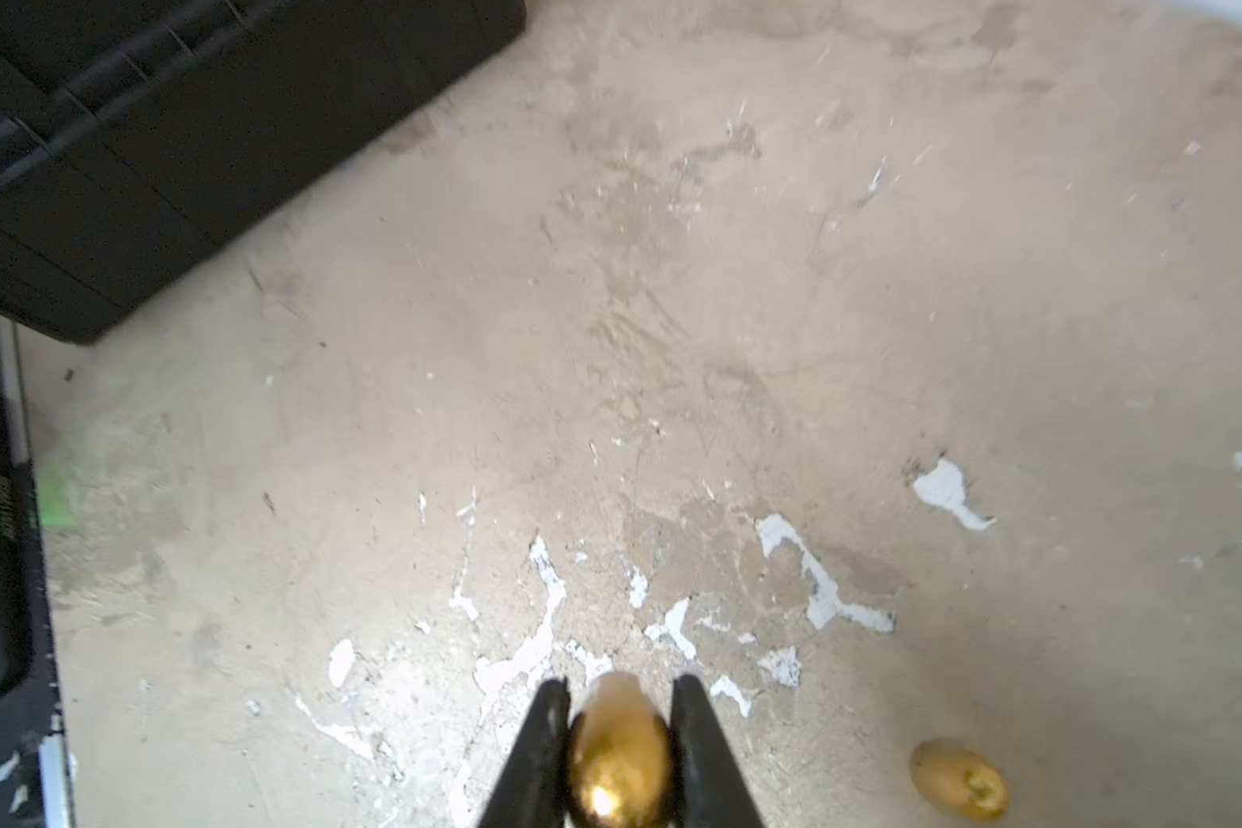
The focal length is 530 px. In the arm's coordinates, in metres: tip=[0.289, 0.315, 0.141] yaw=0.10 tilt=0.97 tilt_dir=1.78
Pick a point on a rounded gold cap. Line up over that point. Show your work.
Rounded gold cap: pixel (618, 771)
Going straight down, the gripper lands at: (615, 709)
Gap right in the image ≈ 0.003 m
Gap up in the image ≈ -0.006 m
Image right, in the arm's axes = (cos(yaw), sin(yaw)) = (cos(0.10), sin(0.10)) = (0.995, 0.100)
Image up, in the arm's axes = (-sin(yaw), cos(yaw)) = (-0.100, 0.995)
Move = gap right · image right + gap up · image up = 0.003 · (0.995, 0.100) + (-0.006) · (-0.100, 0.995) = (0.004, -0.006) m
Goal = tip + move = (0.289, 0.315) + (0.004, -0.006) = (0.293, 0.309) m
Length of the move = √(0.004² + (-0.006)²) = 0.007 m
Lined up before the move (within 0.02 m)? 0.007 < 0.02, so yes
